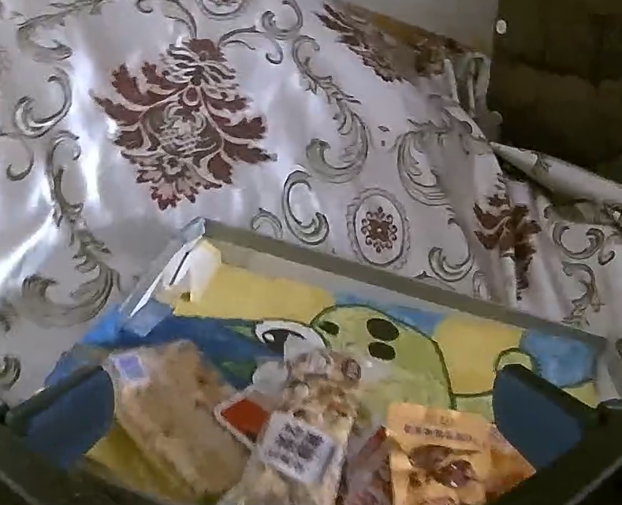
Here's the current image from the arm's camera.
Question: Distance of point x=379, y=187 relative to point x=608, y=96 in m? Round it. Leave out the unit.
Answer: 0.35

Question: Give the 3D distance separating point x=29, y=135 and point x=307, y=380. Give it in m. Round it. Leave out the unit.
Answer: 0.31

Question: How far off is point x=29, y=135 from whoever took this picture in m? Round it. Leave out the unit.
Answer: 0.44

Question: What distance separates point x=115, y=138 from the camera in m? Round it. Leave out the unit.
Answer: 0.48

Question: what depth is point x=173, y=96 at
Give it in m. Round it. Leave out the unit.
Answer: 0.52

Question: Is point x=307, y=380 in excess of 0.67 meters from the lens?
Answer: no

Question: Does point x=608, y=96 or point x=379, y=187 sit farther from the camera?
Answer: point x=608, y=96

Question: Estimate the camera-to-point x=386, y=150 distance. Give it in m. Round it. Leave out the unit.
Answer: 0.58

